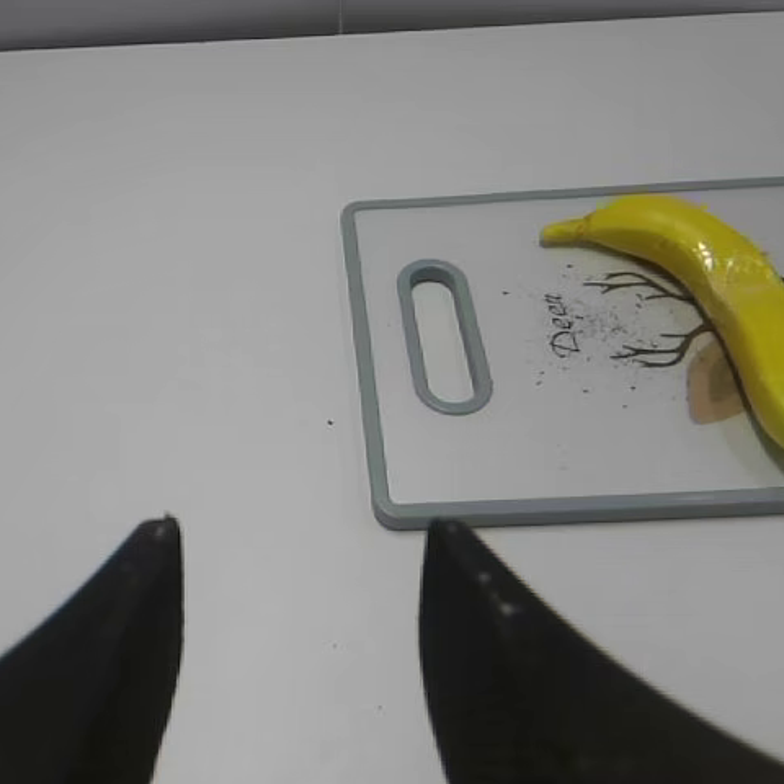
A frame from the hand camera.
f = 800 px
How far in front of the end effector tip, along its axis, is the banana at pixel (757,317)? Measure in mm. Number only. 280
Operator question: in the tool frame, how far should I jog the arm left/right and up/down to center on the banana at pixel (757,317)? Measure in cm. 22.6 right / 4.3 down
